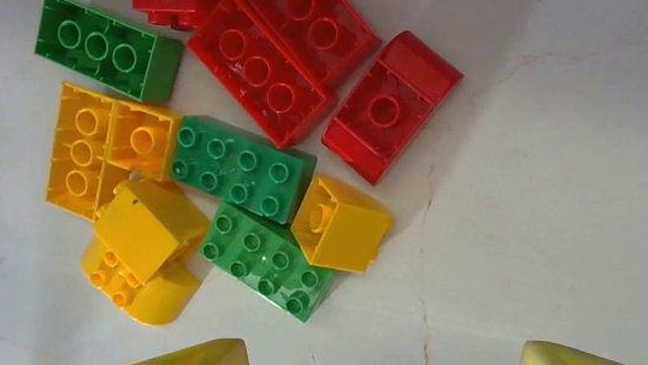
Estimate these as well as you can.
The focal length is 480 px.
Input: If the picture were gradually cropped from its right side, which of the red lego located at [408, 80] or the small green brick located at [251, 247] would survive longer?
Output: the small green brick
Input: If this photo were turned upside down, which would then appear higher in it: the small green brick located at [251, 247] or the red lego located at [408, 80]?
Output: the small green brick
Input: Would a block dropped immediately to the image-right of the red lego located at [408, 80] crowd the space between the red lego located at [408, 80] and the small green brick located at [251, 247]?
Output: no
